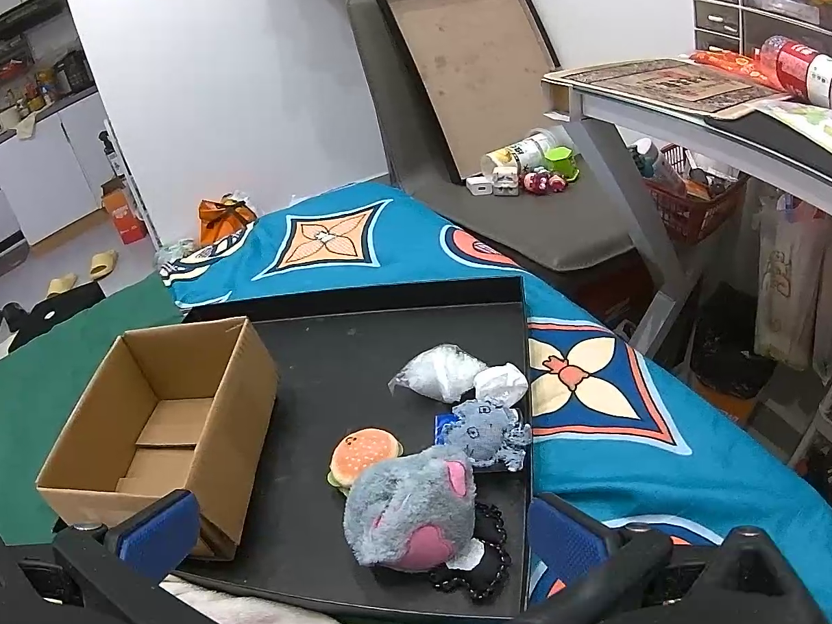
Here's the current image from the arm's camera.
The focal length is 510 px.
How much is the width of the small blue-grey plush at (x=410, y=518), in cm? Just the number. 8.9
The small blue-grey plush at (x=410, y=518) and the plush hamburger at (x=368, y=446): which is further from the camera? plush hamburger
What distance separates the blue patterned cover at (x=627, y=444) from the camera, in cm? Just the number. 37.9
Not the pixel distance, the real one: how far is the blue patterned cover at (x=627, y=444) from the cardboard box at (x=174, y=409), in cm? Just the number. 44.0
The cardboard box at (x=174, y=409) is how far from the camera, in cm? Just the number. 51.7
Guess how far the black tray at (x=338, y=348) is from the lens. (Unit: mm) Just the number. 551
